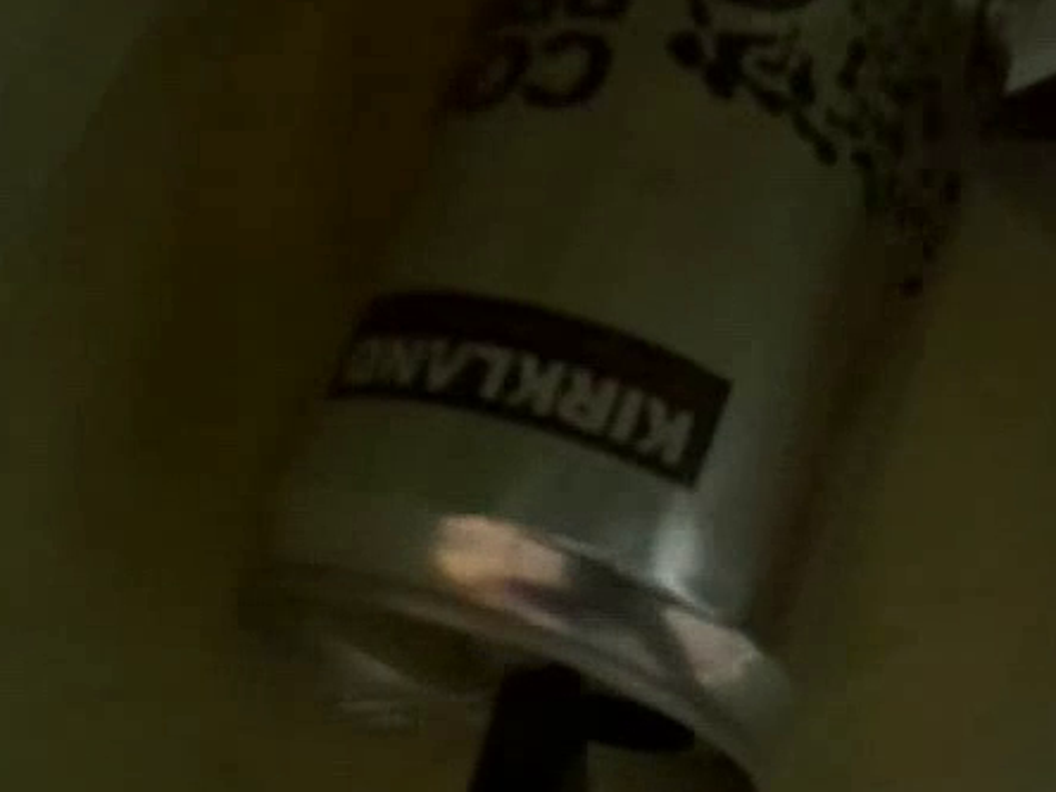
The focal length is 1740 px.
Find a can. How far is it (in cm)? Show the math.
Location: (738, 60)
Endpoints: (456, 78), (946, 242)
Apparent span = √((946 - 456)² + (242 - 78)²) = 517 px
Physical span ≈ 5.2 cm
Depth = focal length · physical span / apparent span = 1740 · 5.2 / 517 = 17.5 cm
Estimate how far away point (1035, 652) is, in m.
0.19
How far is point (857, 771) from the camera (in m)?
0.18
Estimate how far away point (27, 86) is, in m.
0.14
